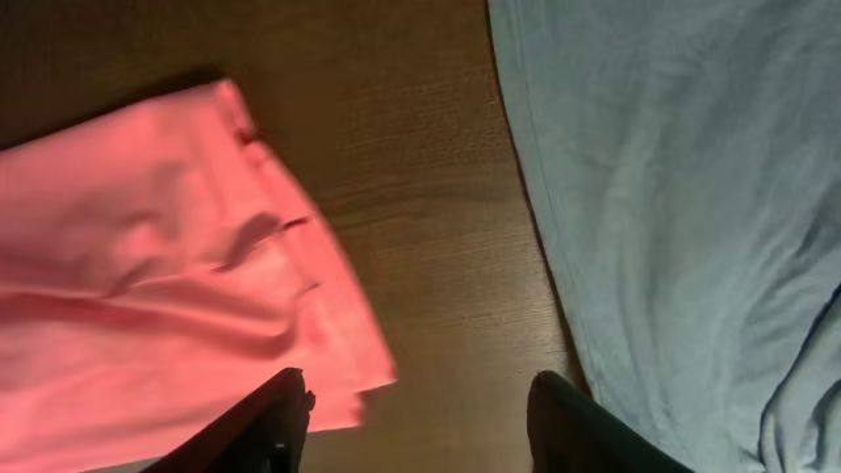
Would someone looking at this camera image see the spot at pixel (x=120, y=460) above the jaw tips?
No.
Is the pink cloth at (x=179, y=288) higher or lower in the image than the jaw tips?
Higher.
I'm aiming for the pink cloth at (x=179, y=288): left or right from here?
Left.
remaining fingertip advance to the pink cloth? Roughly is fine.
Around 6 inches.
